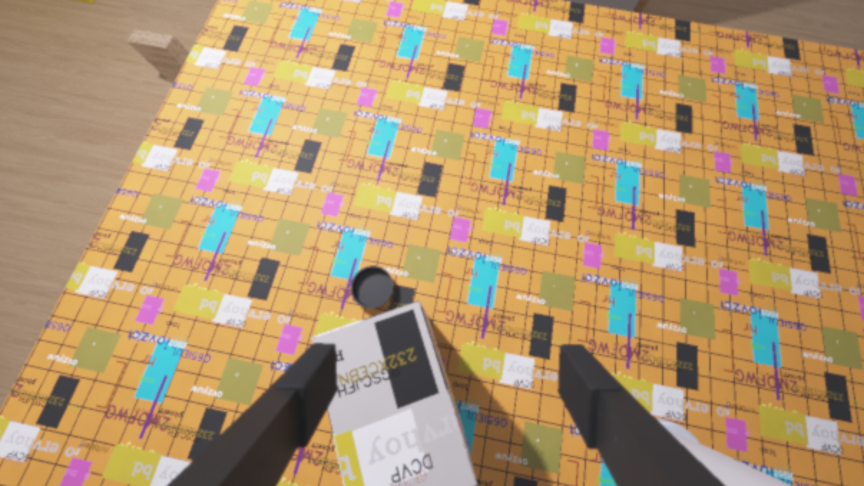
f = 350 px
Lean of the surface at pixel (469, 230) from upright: 90°
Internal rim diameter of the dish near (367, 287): 4.7 centimeters
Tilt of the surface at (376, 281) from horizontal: 0°
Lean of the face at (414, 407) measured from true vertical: 90°
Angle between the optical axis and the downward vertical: 15°
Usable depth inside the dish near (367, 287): 1.1 centimeters
